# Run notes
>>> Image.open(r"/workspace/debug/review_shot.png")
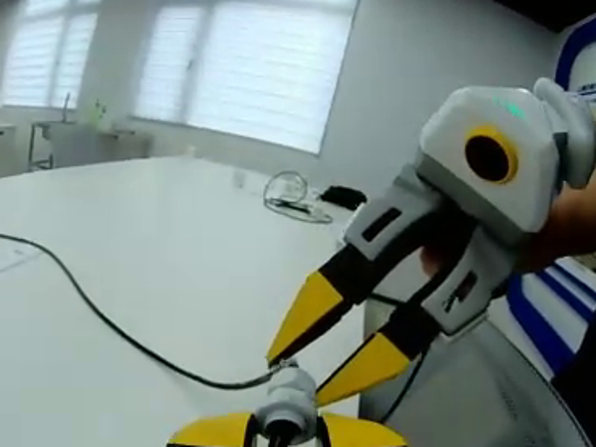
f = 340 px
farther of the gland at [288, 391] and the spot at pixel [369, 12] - the spot at pixel [369, 12]
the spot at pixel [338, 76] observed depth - 2.33 m
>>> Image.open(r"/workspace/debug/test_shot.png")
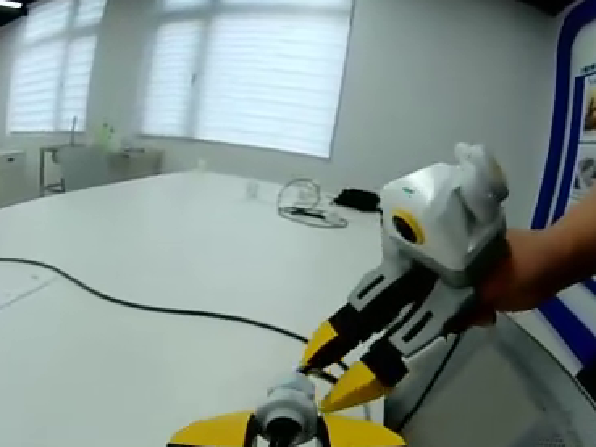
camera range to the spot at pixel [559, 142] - 1.63 m
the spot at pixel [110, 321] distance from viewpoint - 0.43 m
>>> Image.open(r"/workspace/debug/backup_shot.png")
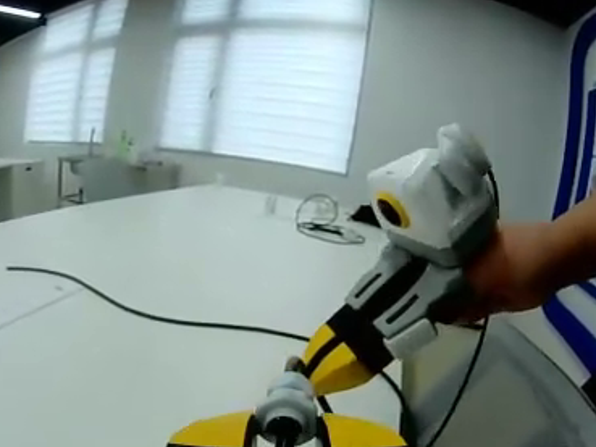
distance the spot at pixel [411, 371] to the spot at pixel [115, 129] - 3.56 m
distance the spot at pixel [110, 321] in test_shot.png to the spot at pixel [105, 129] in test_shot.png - 3.17 m
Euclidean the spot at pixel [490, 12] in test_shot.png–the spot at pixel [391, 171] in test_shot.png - 1.53 m
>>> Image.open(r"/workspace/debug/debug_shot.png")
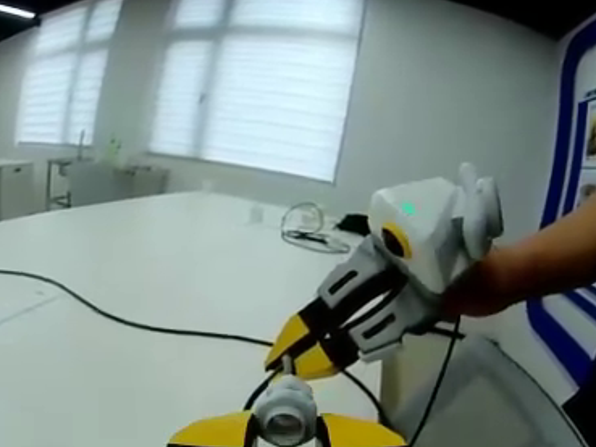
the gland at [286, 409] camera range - 0.11 m
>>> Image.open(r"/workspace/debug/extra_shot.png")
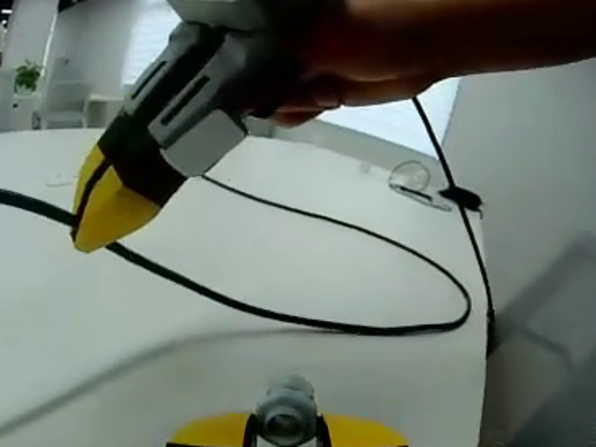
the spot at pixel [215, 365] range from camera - 0.20 m
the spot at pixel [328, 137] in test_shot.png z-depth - 2.44 m
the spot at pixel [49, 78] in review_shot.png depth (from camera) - 2.92 m
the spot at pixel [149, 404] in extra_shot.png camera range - 0.16 m
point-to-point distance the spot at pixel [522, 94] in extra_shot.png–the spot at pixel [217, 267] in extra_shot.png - 2.51 m
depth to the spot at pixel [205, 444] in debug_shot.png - 0.08 m
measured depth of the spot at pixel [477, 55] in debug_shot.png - 2.06 m
